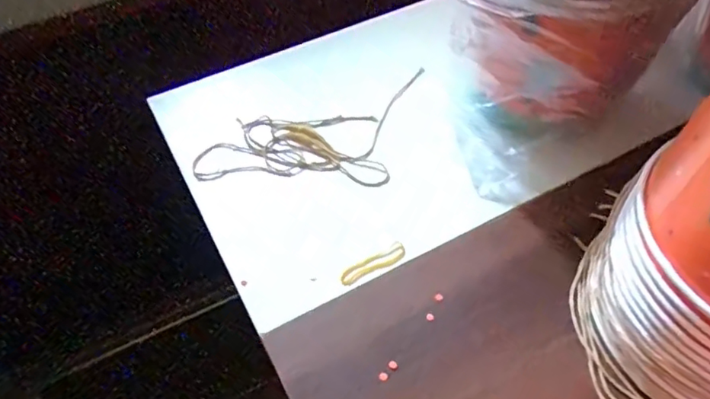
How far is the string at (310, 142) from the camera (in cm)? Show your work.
Edge pixels: (193, 173), (424, 69)
Physical span ≈ 23.1 cm
Apparent span = √((424 − 193)² + (173 − 69)²) = 253 px
Focal length ≈ 550 px
Depth = focal length × physical span / apparent span = 550 × 23.1 / 253 = 50.2 cm
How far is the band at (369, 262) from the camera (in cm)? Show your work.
Edge pixels: (340, 281), (404, 249)
Physical span ≈ 5.4 cm
Apparent span = √((404 − 340)² + (281 − 249)²) = 72 px
Depth = focal length × physical span / apparent span = 550 × 5.4 / 72 = 41.2 cm
